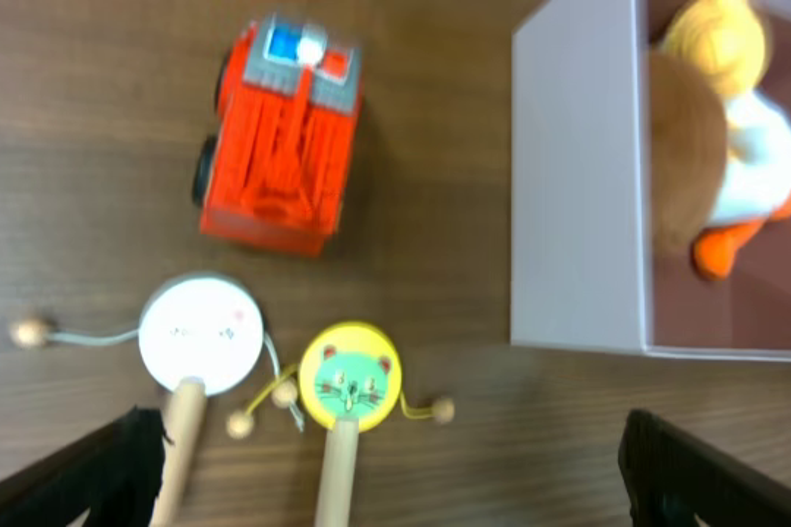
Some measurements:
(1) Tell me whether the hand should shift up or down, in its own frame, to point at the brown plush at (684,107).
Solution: Up.
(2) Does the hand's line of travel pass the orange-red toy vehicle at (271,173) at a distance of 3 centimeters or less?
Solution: No.
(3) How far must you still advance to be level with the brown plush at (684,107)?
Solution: 15.3 centimeters.
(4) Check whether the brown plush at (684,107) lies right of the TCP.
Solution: Yes.
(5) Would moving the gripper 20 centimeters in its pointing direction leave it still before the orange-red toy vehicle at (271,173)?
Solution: No.
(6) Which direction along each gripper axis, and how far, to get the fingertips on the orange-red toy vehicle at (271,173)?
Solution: 4.1 centimeters left, then 3.0 centimeters up, then 8.6 centimeters forward.
